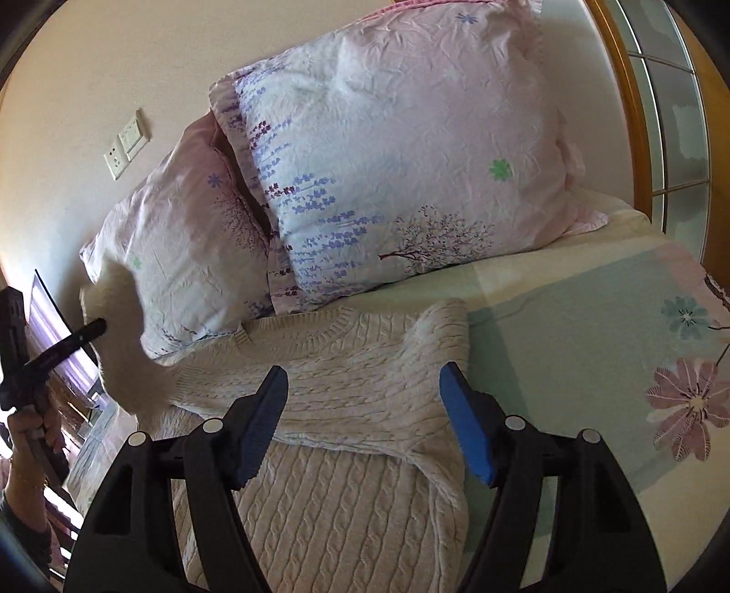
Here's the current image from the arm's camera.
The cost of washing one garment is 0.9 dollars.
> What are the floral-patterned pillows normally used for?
They are normally used to support the head while a person rests or sleeps.
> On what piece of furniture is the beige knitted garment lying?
A bed
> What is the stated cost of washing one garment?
0.9 dollars
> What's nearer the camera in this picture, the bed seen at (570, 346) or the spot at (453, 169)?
The bed seen at (570, 346)
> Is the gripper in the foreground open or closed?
It is open
